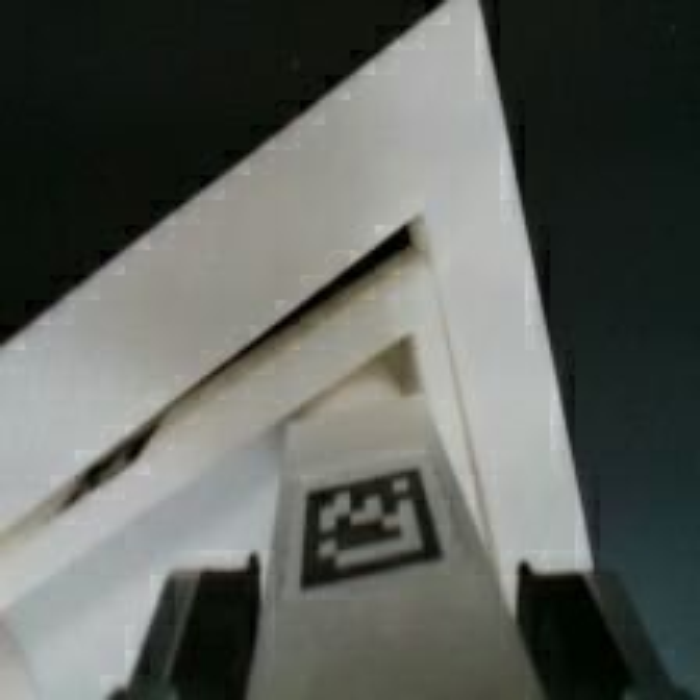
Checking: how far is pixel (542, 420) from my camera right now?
Approx. 11.0 centimetres
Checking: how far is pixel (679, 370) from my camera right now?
Approx. 14.0 centimetres
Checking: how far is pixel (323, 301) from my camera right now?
Approx. 11.1 centimetres
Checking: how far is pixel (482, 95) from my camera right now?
Approx. 10.2 centimetres
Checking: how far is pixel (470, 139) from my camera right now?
Approx. 10.2 centimetres
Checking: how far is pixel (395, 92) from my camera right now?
Approx. 10.0 centimetres
